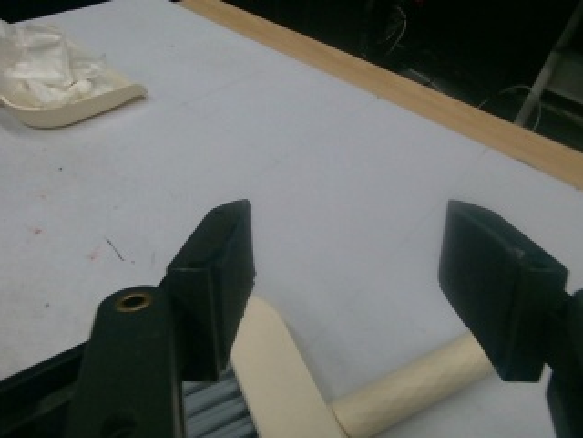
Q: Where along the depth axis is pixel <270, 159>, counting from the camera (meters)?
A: 0.322 m
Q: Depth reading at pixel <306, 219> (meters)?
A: 0.278 m
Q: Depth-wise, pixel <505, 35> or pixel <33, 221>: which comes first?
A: pixel <33, 221>
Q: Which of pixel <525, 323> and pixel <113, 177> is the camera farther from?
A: pixel <113, 177>
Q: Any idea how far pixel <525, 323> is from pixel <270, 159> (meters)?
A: 0.267 m
